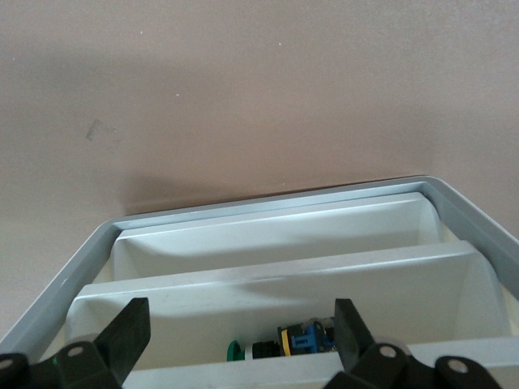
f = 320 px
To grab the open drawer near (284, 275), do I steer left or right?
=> right
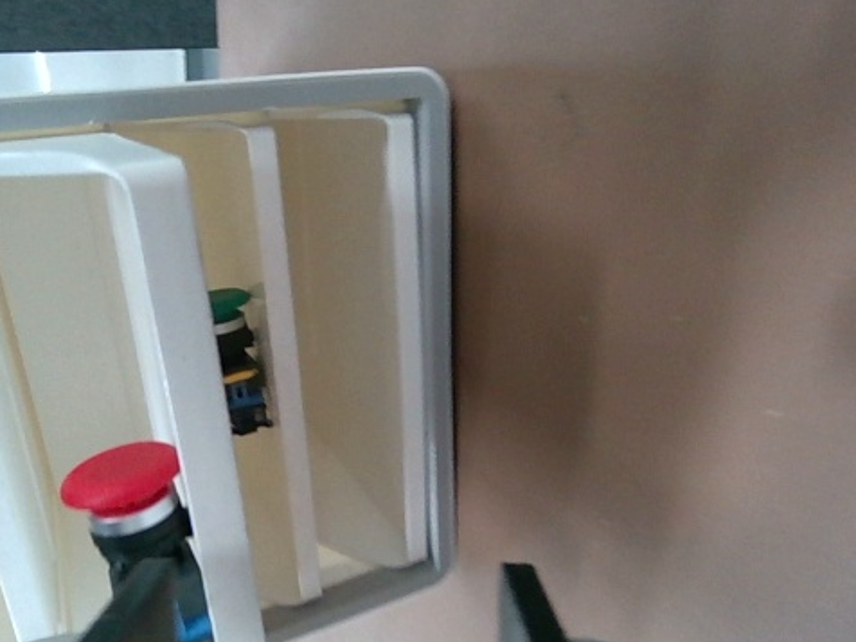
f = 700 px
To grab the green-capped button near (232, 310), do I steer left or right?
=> left
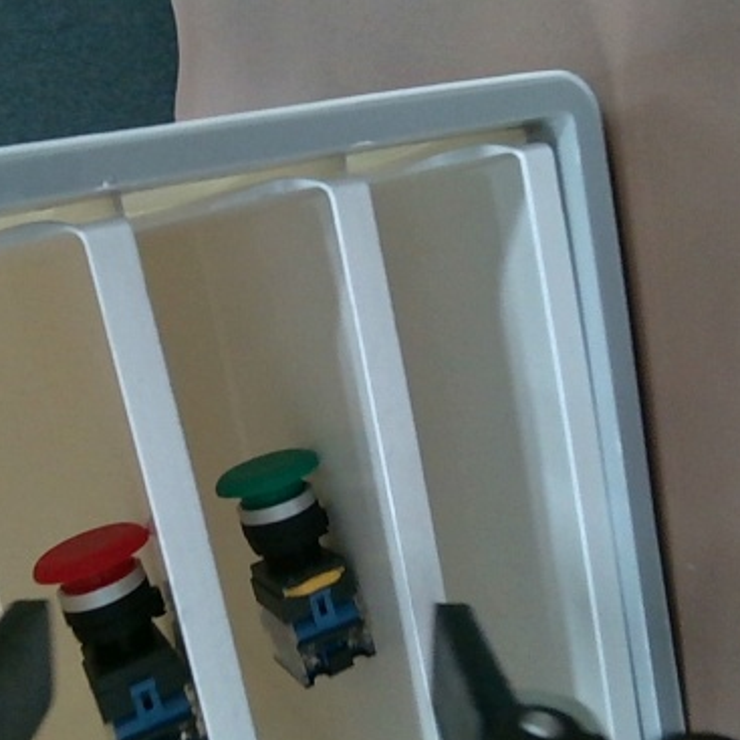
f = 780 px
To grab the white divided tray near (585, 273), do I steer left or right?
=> right
